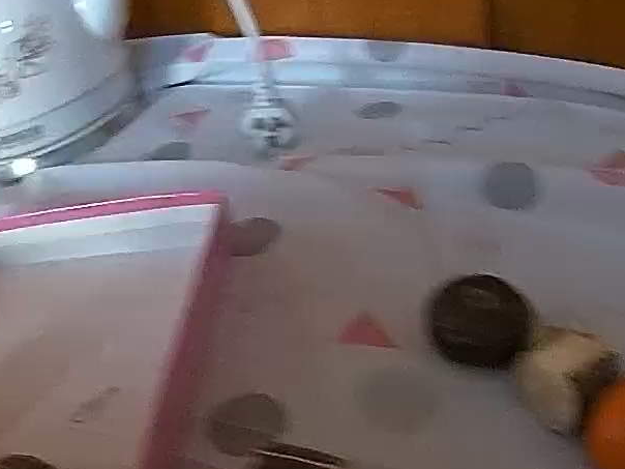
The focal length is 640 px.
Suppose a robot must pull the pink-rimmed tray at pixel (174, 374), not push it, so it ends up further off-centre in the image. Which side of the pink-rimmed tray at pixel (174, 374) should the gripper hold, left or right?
left
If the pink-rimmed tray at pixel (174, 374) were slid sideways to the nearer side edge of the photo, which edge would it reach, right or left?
left
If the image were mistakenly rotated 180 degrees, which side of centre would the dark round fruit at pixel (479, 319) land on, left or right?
left
